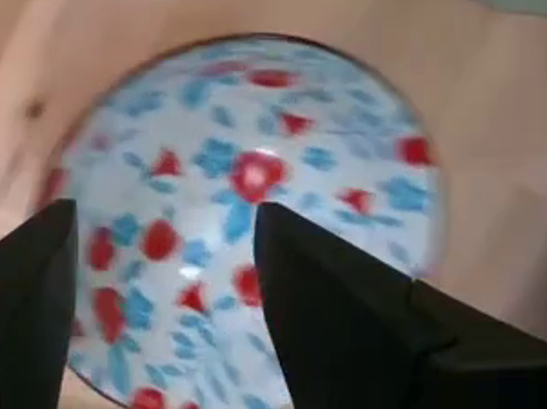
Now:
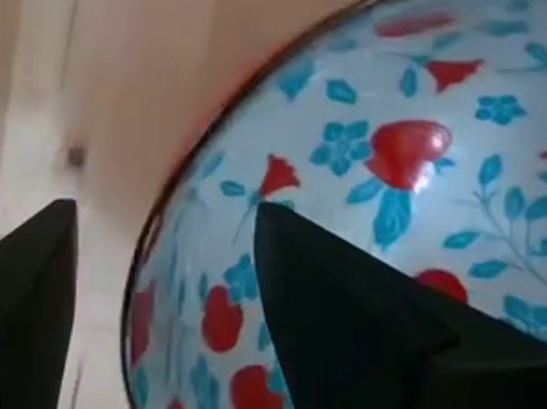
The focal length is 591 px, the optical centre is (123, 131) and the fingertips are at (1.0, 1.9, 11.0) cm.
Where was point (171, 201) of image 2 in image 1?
[77, 146]
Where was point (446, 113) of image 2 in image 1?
[286, 153]
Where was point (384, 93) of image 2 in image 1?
[251, 127]
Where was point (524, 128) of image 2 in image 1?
[329, 175]
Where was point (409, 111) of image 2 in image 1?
[264, 145]
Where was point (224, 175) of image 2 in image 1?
[129, 148]
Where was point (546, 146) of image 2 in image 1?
[339, 190]
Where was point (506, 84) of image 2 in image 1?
[323, 140]
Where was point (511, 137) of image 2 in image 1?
[321, 180]
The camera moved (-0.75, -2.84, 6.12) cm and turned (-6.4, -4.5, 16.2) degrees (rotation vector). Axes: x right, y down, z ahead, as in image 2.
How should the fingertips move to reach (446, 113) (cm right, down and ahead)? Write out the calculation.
In image 1: (286, 153)
Lens distortion: small
With the camera's turn undone = (286, 153) rotated by (6.4, 4.5, -16.2) degrees = (328, 33)
Parallax in x = 328 - 446 = -118 px
Pixels from centre = 328 - 123 = 205 px
Depth = (focal length * move right - pixels from centre * move ahead) / parallax = (591 * (-0.75) - 205 * 6.12) / (-118) = (-443.25 - 1254.6) / (-118) = -1697.85 / (-118) = 14.4 cm
Right of the camera = (x - centre x) * depth / focal length = (446 - 123) * 14.4 / 591 = 7.9 cm
Down from the camera = (y - centre y) * depth / focal length = (113 - 131) * 14.4 / 591 = -0.4 cm
Offset = (right, down, depth) - fingertips = (7.9, -0.4, 14.4) - (1.0, 1.9, 11.0) = (6.9, -2.3, 3.4) cm
Between the fingers? no
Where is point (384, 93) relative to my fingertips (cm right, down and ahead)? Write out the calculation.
In image 1: (251, 127)
Lens distortion: small
With the camera's turn undone = (251, 127) rotated by (6.4, 4.5, -16.2) degrees = (286, 17)
Parallax in x = 286 - 384 = -98 px
Pixels from centre = 286 - 123 = 163 px
Depth = (focal length * move right - pixels from centre * move ahead) / parallax = (591 * (-0.75) - 163 * 6.12) / (-98) = (-443.25 - 997.56) / (-98) = -1440.81 / (-98) = 14.7 cm
Right of the camera = (x - centre x) * depth / focal length = (384 - 123) * 14.7 / 591 = 6.5 cm
Down from the camera = (y - centre y) * depth / focal length = (93 - 131) * 14.7 / 591 = -0.9 cm
Offset = (right, down, depth) - fingertips = (6.5, -0.9, 14.7) - (1.0, 1.9, 11.0) = (5.5, -2.8, 3.7) cm
Between the fingers? no
